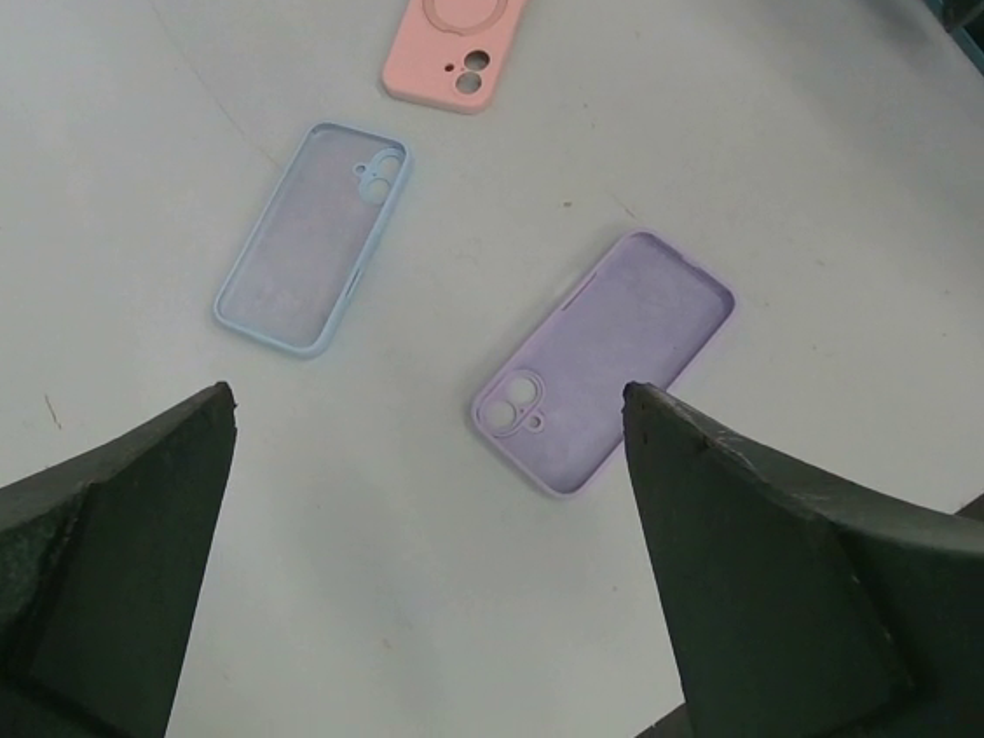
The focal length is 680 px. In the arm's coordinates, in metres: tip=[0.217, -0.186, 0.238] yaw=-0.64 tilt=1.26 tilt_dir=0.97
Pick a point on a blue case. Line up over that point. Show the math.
Blue case: at (287, 292)
Where the gripper would land: (489, 516)
Gap right in the image ≈ -0.118 m
Gap up in the image ≈ 0.134 m
Image right, in the arm's axes = (cos(yaw), sin(yaw)) = (cos(-0.64), sin(-0.64)) = (0.802, -0.597)
Image up, in the arm's axes = (-sin(yaw), cos(yaw)) = (0.597, 0.802)
Move = gap right × image right + gap up × image up = -0.118 × (0.802, -0.597) + 0.134 × (0.597, 0.802) = (-0.015, 0.178) m
Goal = tip + move = (0.217, -0.186) + (-0.015, 0.178) = (0.202, -0.008) m
Distance to move = √((-0.015)² + 0.178²) = 0.179 m
Lined up to begin with (within 0.02 m)? 0.179 ≥ 0.02, so no
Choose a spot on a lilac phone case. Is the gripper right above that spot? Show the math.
Lilac phone case: at (648, 309)
Where the gripper would land: (489, 516)
Gap right in the image ≈ 0.094 m
Gap up in the image ≈ 0.108 m
Image right, in the arm's axes = (cos(yaw), sin(yaw)) = (cos(-0.64), sin(-0.64)) = (0.802, -0.597)
Image up, in the arm's axes = (-sin(yaw), cos(yaw)) = (0.597, 0.802)
Move = gap right × image right + gap up × image up = 0.094 × (0.802, -0.597) + 0.108 × (0.597, 0.802) = (0.140, 0.030) m
Goal = tip + move = (0.217, -0.186) + (0.140, 0.030) = (0.357, -0.156) m
Distance to move = √(0.140² + 0.030²) = 0.143 m
Lined up (within 0.02 m)? 0.143 ≥ 0.02, so no
